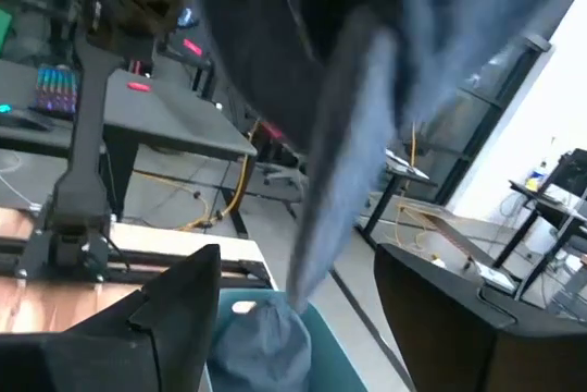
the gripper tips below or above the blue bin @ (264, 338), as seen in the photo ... above
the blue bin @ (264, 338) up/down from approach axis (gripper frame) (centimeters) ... down by 28.5
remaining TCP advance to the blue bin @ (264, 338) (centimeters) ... 27.4
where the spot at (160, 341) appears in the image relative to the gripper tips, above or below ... below
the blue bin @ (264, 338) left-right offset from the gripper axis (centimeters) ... left by 2.0
